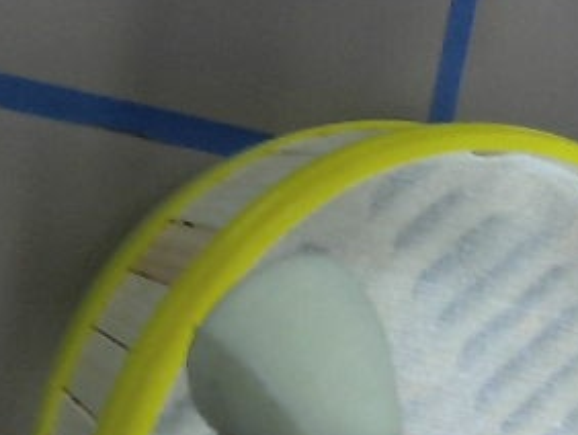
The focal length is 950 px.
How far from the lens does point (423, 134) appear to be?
26.5 centimetres

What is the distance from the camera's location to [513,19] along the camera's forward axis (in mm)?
333

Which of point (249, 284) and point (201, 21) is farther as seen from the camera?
point (201, 21)

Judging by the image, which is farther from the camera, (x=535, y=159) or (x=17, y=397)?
(x=535, y=159)

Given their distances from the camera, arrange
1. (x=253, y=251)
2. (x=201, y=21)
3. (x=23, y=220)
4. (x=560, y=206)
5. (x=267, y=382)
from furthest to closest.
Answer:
(x=560, y=206) → (x=201, y=21) → (x=23, y=220) → (x=253, y=251) → (x=267, y=382)

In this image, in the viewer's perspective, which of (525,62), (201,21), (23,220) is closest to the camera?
(23,220)

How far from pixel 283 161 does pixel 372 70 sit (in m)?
0.058

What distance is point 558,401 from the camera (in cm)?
31.4

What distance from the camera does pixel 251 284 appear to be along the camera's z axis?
0.540ft

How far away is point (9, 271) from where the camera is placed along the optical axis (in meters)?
0.260

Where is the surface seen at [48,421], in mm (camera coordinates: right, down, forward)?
(-67, 56, 264)

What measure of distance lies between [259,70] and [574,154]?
0.325 ft

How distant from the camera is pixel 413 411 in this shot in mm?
296

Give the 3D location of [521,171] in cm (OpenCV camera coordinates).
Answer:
(7.0, -1.4, 29.2)

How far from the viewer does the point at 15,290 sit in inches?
10.29

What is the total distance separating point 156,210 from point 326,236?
5.0cm

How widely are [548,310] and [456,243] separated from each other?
41 millimetres

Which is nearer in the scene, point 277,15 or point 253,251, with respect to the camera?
point 253,251

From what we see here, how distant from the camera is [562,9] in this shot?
0.342 m

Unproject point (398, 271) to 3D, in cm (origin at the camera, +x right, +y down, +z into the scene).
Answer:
(3.2, 1.6, 28.8)

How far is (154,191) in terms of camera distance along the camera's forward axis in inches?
10.93

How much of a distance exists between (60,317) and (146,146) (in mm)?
55

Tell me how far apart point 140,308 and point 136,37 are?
0.078m
